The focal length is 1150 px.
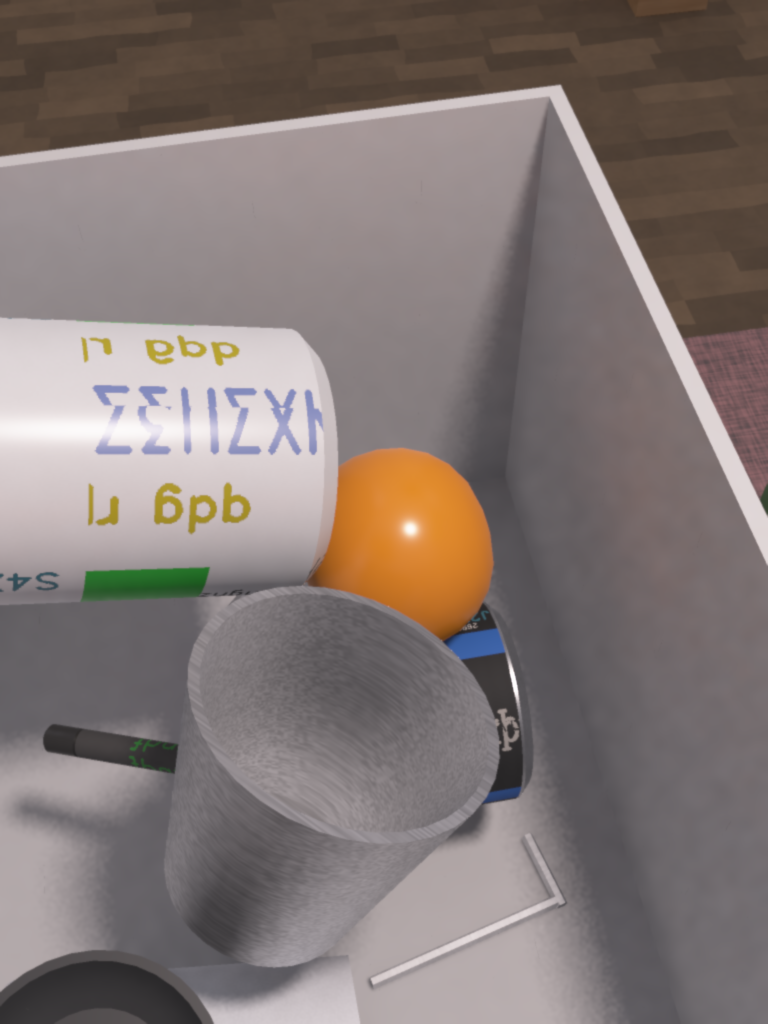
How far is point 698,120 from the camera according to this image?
6.721 ft

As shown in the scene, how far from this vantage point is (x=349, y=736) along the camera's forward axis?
350mm

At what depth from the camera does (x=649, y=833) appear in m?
0.43

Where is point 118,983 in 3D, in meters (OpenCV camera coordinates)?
(-0.080, 0.141, 0.344)

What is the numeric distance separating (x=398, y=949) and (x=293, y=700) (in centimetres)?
15.1

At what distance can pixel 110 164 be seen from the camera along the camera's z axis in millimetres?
389

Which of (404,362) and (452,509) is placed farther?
(404,362)

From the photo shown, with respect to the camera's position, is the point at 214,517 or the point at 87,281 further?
the point at 87,281

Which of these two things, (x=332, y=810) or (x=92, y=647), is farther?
(x=92, y=647)

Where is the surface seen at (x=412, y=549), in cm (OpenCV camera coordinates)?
(0.9, 1.2, 35.8)

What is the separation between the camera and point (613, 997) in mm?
431

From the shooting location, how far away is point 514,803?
0.48 meters

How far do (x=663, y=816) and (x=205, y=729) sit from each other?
0.20 m

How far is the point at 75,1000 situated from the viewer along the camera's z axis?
1.129 ft

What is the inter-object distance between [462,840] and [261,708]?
0.16 m

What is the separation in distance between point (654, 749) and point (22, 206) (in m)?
0.29

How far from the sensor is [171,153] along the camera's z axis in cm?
39.0

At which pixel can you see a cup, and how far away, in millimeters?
(328, 751), 354 millimeters
